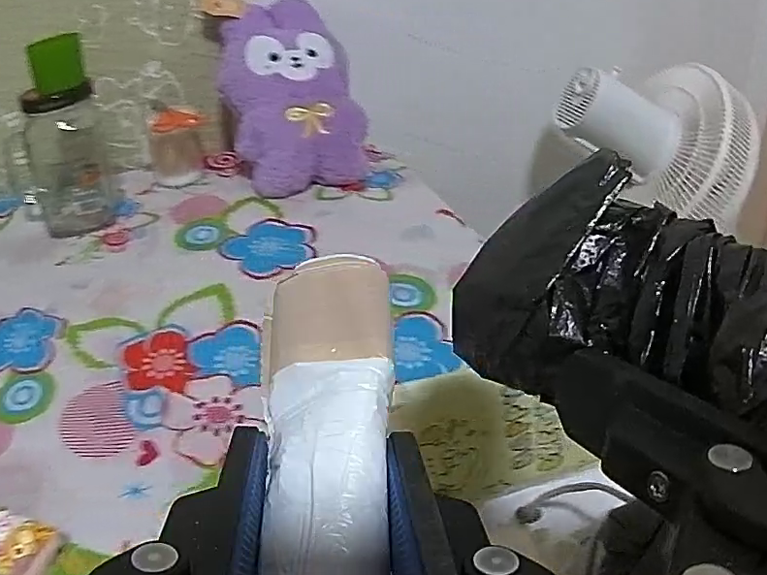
est. distance the white fan at column 686, row 132 to the purple plush bunny at column 281, row 71: 20.0in.
breadth of the purple plush bunny at column 281, row 71: 4.7in.
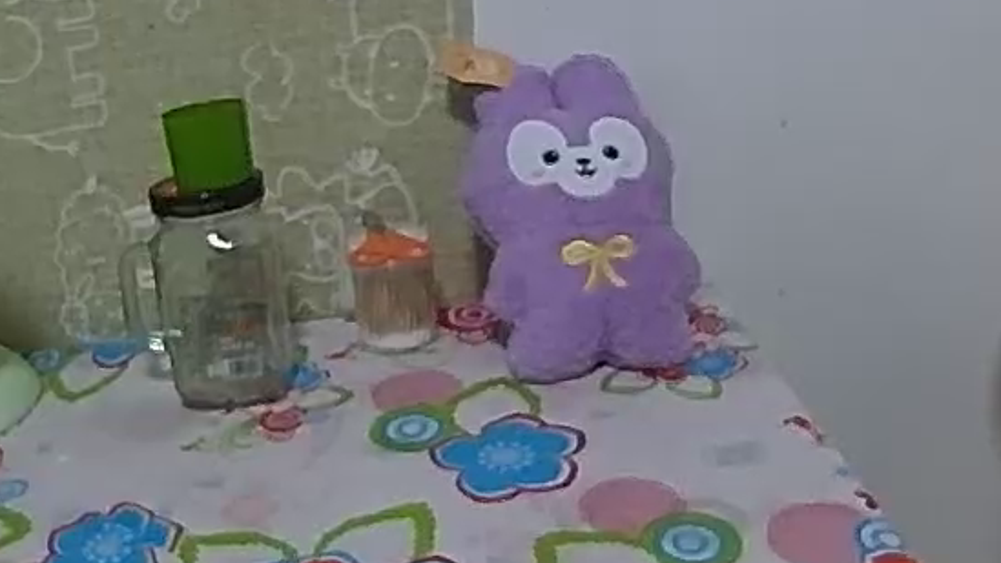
est. distance the purple plush rabbit at column 591, row 276 to the green lid at column 206, row 137: 9.6in.
breadth of the purple plush rabbit at column 591, row 276: 4.6in.
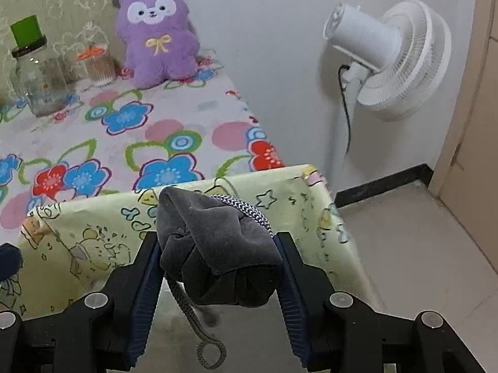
est. distance the white fan at column 401, row 53 to the grey velvet drawstring pouch at column 223, row 254: 24.1in.
breadth of the grey velvet drawstring pouch at column 223, row 254: 1.6in.
